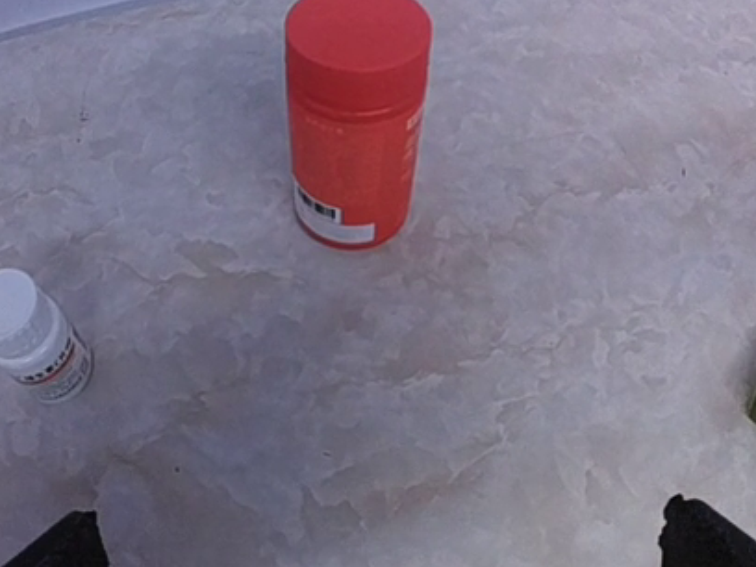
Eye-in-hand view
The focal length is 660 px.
(1) Starting at the small white bottle at pixel [17, 323] in the picture, would you move down or up to reach the orange-red bottle at pixel [360, 36]?
Solution: up
(2) which direction should the gripper slide sideways so it gets farther from the small white bottle at pixel [17, 323]?
Solution: right
(3) Compared with the orange-red bottle at pixel [360, 36], which side is the small white bottle at pixel [17, 323] on in the image, left or right?
Solution: left
(4) Suppose the gripper extends 5 cm forward. Do the fingertips end up short of the point level with the small white bottle at pixel [17, 323]? (Y/N)
Solution: Y
